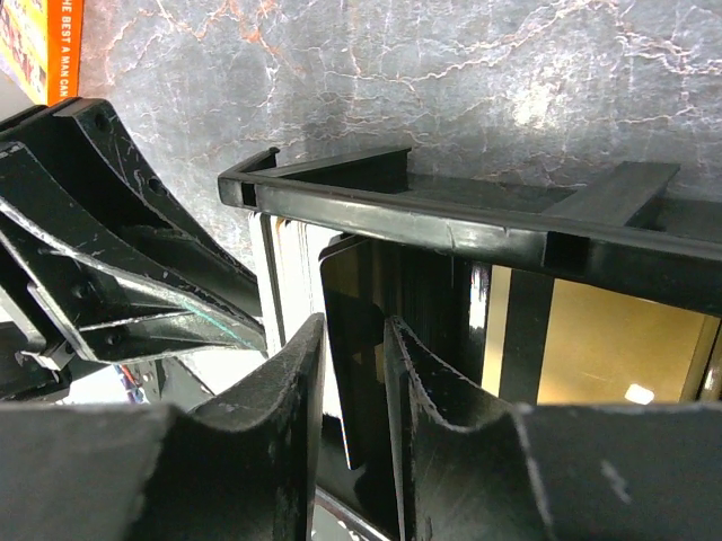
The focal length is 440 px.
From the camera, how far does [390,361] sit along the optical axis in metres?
0.121

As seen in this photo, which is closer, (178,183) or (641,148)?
(641,148)

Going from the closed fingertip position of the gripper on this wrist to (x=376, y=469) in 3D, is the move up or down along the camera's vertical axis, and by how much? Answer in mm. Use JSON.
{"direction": "down", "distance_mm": 58}

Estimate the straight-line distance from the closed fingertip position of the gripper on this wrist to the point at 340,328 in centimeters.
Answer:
0.5

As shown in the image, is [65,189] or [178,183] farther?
[178,183]

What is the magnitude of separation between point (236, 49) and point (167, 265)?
0.120 metres

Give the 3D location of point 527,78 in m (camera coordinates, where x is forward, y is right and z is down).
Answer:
(0.144, 0.055, -0.063)

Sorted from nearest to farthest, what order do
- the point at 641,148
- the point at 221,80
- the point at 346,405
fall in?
the point at 641,148
the point at 346,405
the point at 221,80

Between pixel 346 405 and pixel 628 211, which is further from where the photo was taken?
pixel 346 405

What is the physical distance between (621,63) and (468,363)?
113 millimetres

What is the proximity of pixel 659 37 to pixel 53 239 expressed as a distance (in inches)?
7.97

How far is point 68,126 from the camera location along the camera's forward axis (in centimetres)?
17.5

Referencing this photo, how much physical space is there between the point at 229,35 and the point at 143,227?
4.43 inches

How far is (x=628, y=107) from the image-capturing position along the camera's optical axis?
0.128 meters

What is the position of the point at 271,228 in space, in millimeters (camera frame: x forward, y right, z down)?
(163, -32, -16)

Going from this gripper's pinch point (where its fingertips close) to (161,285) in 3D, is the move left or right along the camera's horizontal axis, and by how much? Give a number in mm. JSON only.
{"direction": "left", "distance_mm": 78}

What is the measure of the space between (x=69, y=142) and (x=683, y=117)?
0.216 meters

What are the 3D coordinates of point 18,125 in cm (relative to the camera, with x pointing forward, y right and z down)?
(16.4, -12.8, -5.5)

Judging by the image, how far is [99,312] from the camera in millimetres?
195

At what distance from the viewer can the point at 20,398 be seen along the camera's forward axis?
408 millimetres

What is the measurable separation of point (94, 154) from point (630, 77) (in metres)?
0.195

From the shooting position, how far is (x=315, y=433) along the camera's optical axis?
0.113 metres

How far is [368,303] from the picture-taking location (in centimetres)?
15.0

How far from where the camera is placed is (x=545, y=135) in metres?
0.146

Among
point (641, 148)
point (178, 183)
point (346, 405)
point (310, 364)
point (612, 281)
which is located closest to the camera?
point (612, 281)

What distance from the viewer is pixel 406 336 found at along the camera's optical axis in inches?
4.67

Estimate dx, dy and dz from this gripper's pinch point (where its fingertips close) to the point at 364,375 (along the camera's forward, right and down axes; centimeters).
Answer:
(1.0, 0.4, 2.0)
